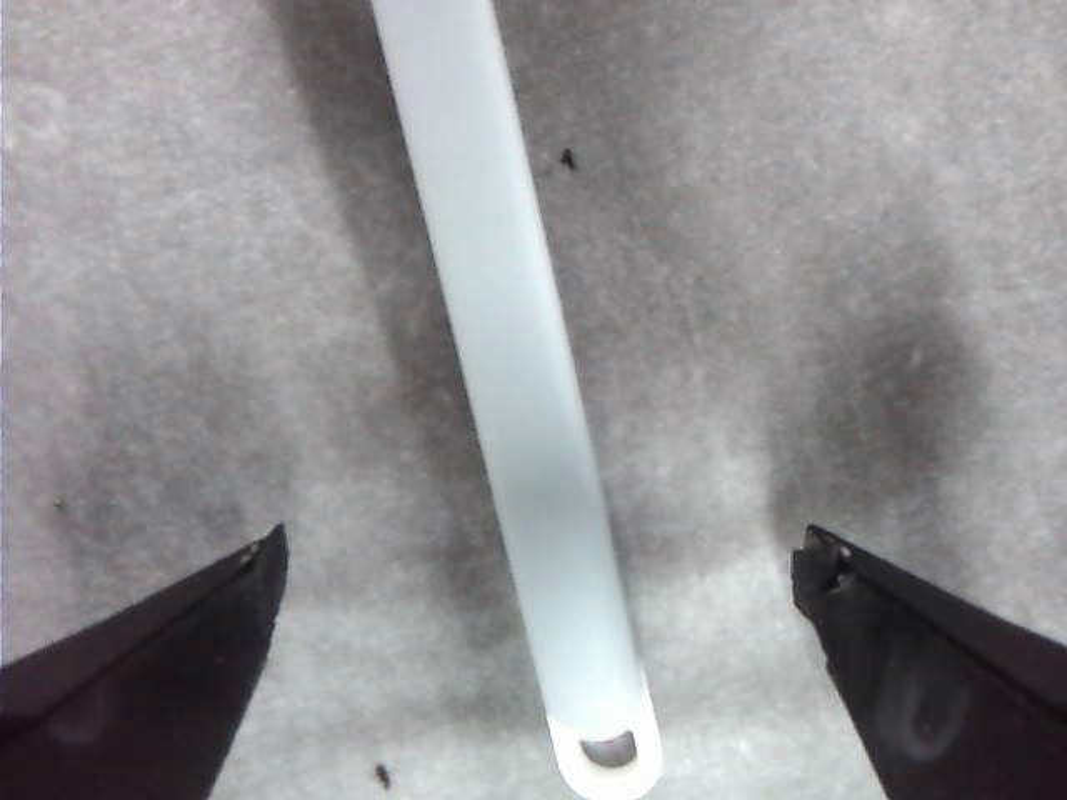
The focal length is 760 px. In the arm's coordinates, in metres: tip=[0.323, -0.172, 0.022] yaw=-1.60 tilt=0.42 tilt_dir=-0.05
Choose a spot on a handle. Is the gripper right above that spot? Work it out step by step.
Handle: at (509, 402)
Going straight down, the gripper lands at: (546, 554)
Offset right in the image ≈ -0.006 m
Offset up in the image ≈ 0.026 m
Image right, in the arm's axes = (cos(yaw), sin(yaw)) = (cos(-1.60), sin(-1.60)) = (-0.029, -1.000)
Image up, in the arm's axes = (-sin(yaw), cos(yaw)) = (1.000, -0.029)
Move = offset right × image right + offset up × image up = -0.006 × (-0.029, -1.000) + 0.026 × (1.000, -0.029) = (0.026, 0.005) m
New position = tip + move = (0.323, -0.172) + (0.026, 0.005) = (0.349, -0.167) m
Distance to move = √(0.026² + 0.005²) = 0.026 m
Lined up (within 0.02 m)? 0.026 ≥ 0.02, so no
